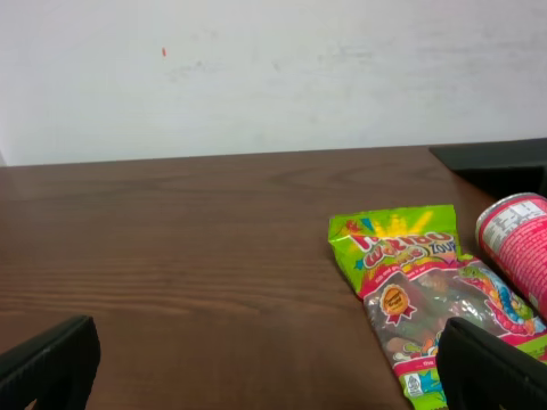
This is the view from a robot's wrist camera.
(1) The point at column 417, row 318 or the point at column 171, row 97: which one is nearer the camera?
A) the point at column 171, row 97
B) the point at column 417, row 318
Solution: B)
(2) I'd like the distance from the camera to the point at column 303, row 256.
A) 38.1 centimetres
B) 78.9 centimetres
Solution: A)
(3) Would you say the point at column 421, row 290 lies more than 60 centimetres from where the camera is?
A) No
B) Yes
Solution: A)
